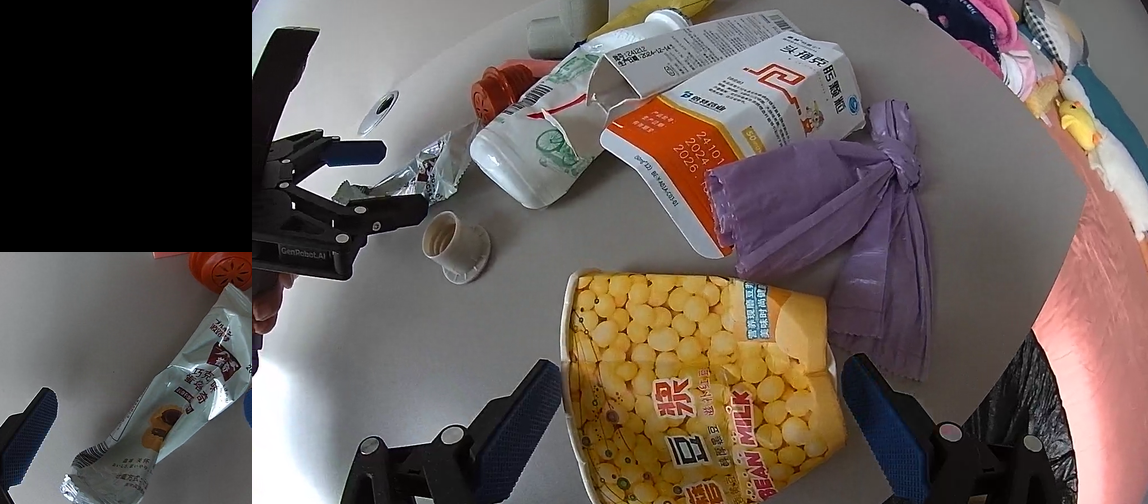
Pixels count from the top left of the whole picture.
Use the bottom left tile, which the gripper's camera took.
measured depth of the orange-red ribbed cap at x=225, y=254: 93 millimetres
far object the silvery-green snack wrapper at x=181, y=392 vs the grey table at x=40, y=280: the grey table
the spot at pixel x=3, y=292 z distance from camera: 149 millimetres
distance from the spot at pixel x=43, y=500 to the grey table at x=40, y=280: 148 millimetres
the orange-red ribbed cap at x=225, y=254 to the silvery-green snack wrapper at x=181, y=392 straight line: 72 millimetres
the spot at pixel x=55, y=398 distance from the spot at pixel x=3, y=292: 99 millimetres
